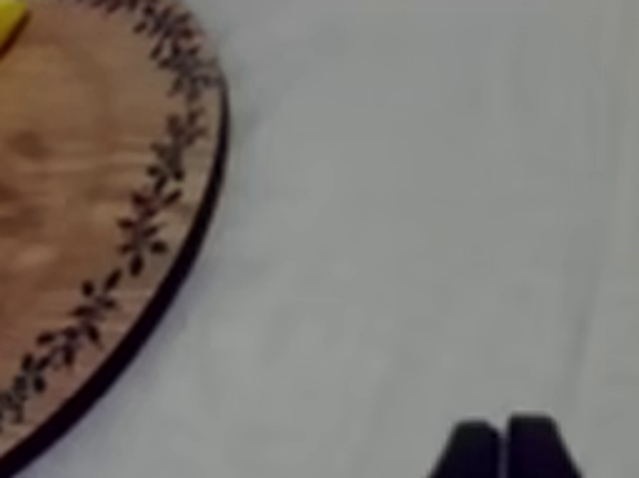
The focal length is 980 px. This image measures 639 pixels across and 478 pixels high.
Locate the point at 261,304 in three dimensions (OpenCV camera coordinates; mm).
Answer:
(-19, 21, 320)

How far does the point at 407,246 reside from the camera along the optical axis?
321 millimetres

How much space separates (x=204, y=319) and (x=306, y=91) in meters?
0.11

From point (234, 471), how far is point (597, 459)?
0.347 feet

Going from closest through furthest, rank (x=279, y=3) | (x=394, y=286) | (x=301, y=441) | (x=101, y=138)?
(x=301, y=441)
(x=394, y=286)
(x=101, y=138)
(x=279, y=3)

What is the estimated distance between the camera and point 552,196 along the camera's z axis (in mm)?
321

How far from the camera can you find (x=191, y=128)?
364 millimetres

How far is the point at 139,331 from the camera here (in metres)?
0.32

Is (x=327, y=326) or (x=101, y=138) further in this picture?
(x=101, y=138)

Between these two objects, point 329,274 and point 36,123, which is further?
point 36,123

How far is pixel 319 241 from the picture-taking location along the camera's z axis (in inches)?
13.02

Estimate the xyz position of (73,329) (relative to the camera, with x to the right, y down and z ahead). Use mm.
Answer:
(-83, 30, 319)

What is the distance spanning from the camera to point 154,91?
1.266 ft

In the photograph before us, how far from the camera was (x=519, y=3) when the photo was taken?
1.272ft

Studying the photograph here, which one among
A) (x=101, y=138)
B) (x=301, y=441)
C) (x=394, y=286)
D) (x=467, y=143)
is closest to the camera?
(x=301, y=441)

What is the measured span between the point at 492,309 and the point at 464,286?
0.01 metres

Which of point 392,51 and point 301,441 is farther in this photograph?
point 392,51

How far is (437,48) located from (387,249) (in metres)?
0.10

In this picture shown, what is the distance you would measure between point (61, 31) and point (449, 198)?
0.21 m

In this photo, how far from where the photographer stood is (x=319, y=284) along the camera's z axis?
1.050 ft

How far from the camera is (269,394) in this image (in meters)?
0.30

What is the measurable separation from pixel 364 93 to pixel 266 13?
2.95 inches

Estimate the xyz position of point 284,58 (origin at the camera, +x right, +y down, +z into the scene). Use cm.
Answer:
(-1.5, -7.3, 39.5)
